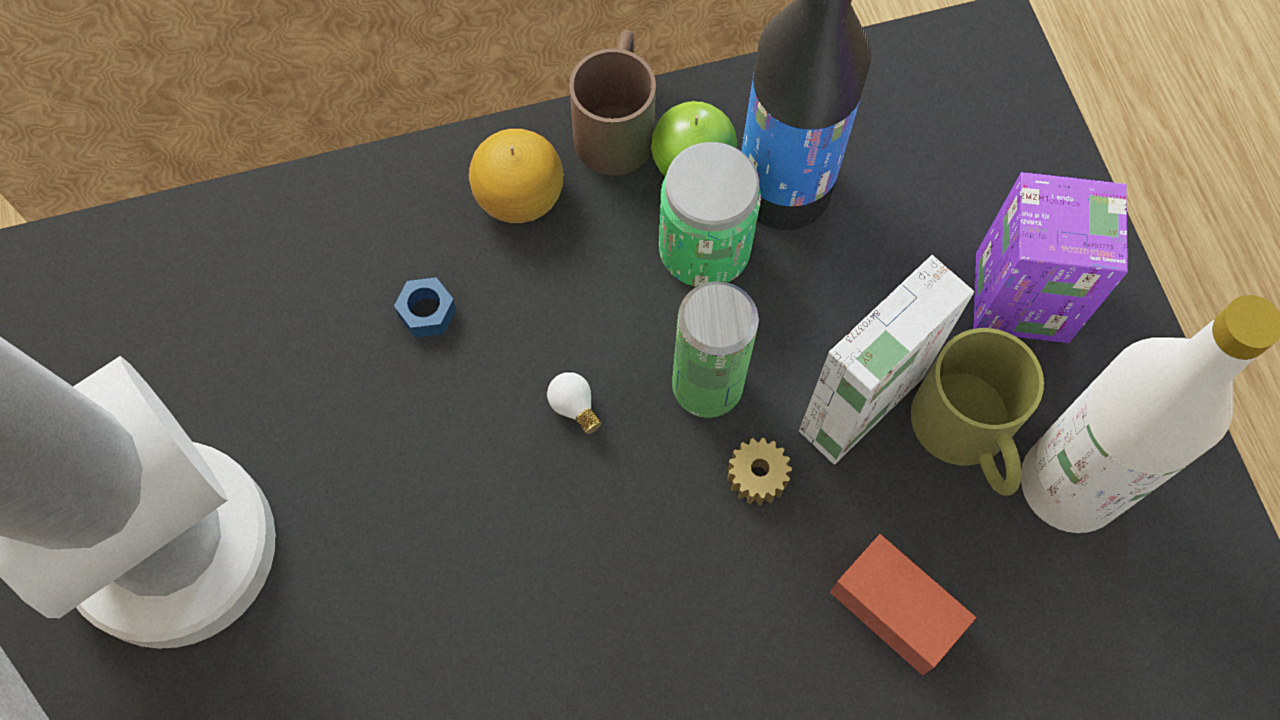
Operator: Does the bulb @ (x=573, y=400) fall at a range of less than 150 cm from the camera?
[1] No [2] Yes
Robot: 2
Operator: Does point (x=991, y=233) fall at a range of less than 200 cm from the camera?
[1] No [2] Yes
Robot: 2
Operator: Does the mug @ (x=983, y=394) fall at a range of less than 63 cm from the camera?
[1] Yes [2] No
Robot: 2
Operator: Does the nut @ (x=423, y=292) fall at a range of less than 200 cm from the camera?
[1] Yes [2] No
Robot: 1
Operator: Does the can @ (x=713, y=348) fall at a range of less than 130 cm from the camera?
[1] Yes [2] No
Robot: 1
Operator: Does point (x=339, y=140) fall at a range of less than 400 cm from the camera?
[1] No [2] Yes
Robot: 2
